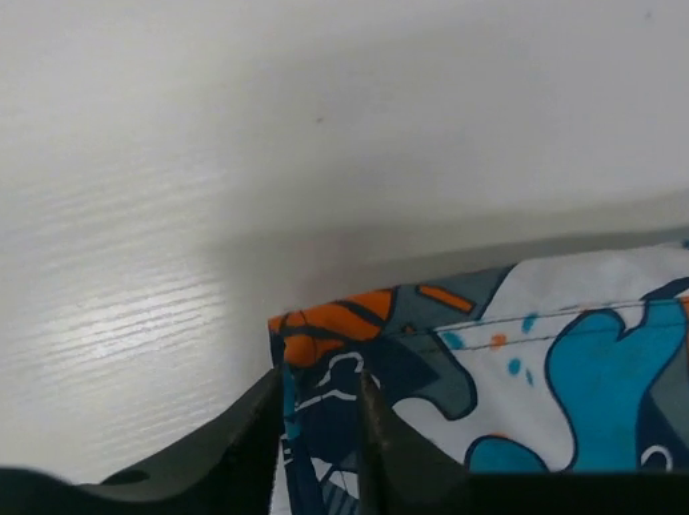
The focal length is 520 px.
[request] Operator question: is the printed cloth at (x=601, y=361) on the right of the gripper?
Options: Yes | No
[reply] Yes
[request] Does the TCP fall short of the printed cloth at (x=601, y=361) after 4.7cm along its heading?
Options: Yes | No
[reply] No
